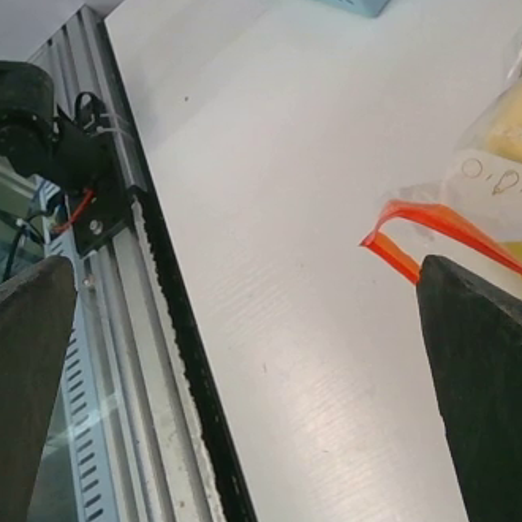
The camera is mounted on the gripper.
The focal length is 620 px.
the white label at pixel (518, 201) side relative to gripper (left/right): Right.
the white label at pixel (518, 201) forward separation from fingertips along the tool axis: 86 mm.
